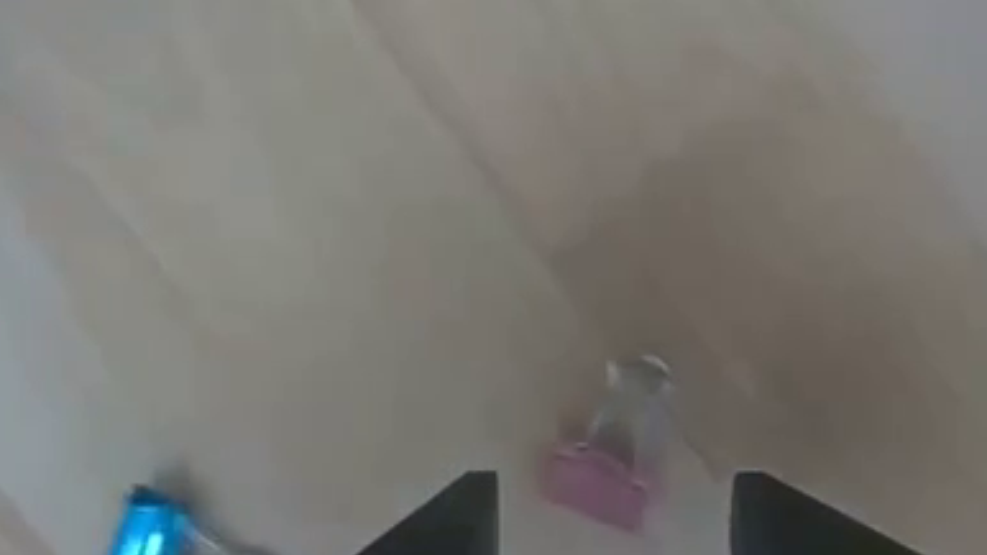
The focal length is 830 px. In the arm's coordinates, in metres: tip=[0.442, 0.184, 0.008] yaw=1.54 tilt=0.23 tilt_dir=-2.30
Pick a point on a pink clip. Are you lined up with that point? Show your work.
Pink clip: pixel (602, 479)
Going straight down, the gripper lands at: (640, 488)
Offset right in the picture ≈ -0.006 m
Offset up in the picture ≈ 0.001 m
Picture right, in the arm's axes = (cos(yaw), sin(yaw)) = (cos(1.54), sin(1.54)) = (0.031, 1.000)
Picture up, in the arm's axes = (-sin(yaw), cos(yaw)) = (-1.000, 0.031)
Move = offset right * picture right + offset up * picture up = -0.006 * (0.031, 1.000) + 0.001 * (-1.000, 0.031) = (-0.001, -0.006) m
Goal = tip + move = (0.442, 0.184) + (-0.001, -0.006) = (0.441, 0.178) m
Length of the move = sqrt((-0.001)^2 + (-0.006)^2) = 0.006 m
Lined up (within 0.02 m)? 0.006 < 0.02, so yes
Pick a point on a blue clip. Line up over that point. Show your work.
Blue clip: pixel (152, 540)
Going straight down, the gripper lands at: (640, 488)
Offset right in the picture ≈ -0.071 m
Offset up in the picture ≈ -0.010 m
Picture right, in the arm's axes = (cos(yaw), sin(yaw)) = (cos(1.54), sin(1.54)) = (0.031, 1.000)
Picture up, in the arm's axes = (-sin(yaw), cos(yaw)) = (-1.000, 0.031)
Move = offset right * picture right + offset up * picture up = -0.071 * (0.031, 1.000) + (-0.010) * (-1.000, 0.031) = (0.008, -0.071) m
Goal = tip + move = (0.442, 0.184) + (0.008, -0.071) = (0.450, 0.113) m
Length of the move = sqrt(0.008^2 + (-0.071)^2) = 0.071 m
Lined up before moving (within 0.02 m)? 0.071 >= 0.02, so no
